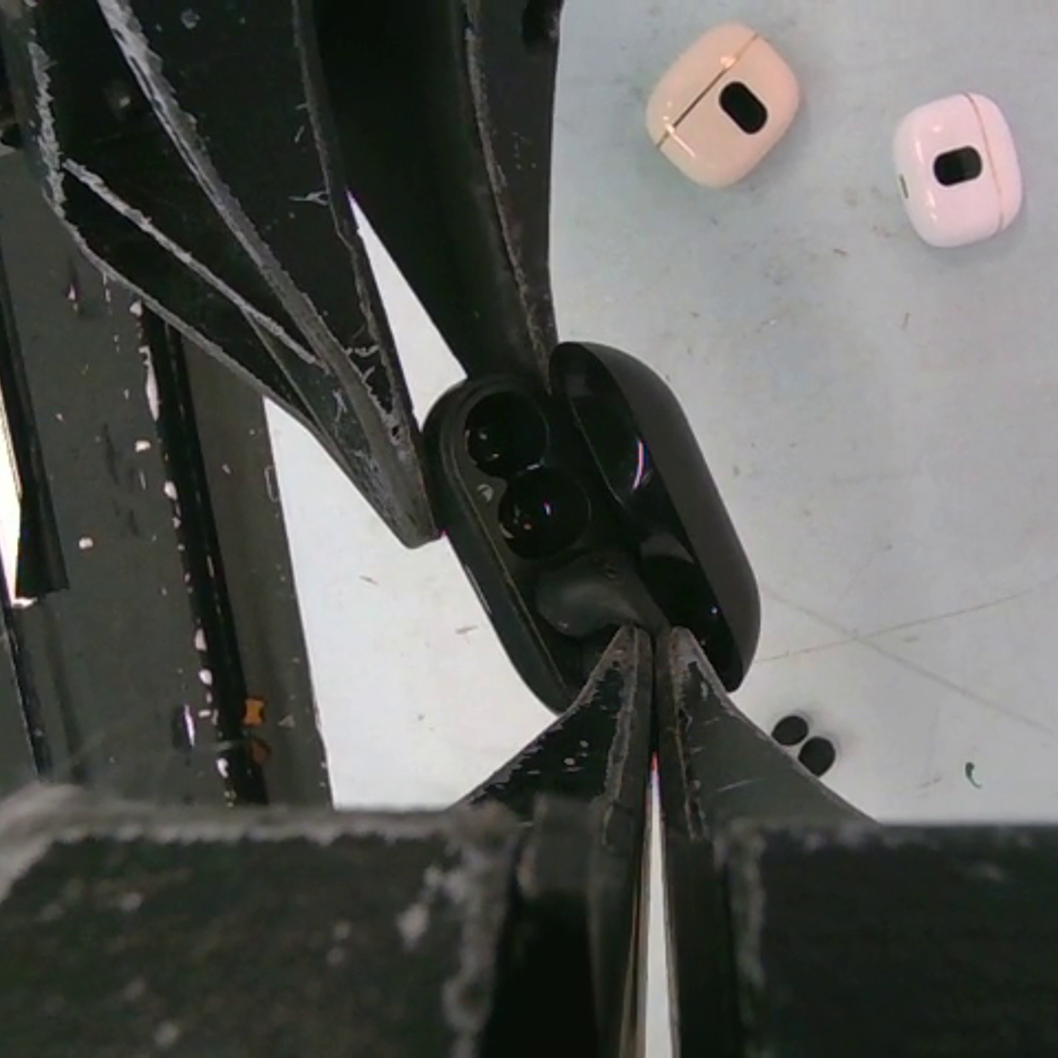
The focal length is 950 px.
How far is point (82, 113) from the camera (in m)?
0.13
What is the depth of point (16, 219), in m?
0.31
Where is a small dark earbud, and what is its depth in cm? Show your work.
Location: (591, 596)
Edges: (534, 599), (646, 590)
Apparent size = √((646 - 534)² + (599 - 590)²) = 112 px
True size ≈ 1.9 cm
Distance from the camera = focal length · true size / apparent size = 950 · 1.9 / 112 = 16.1 cm
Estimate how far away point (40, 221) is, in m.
0.31
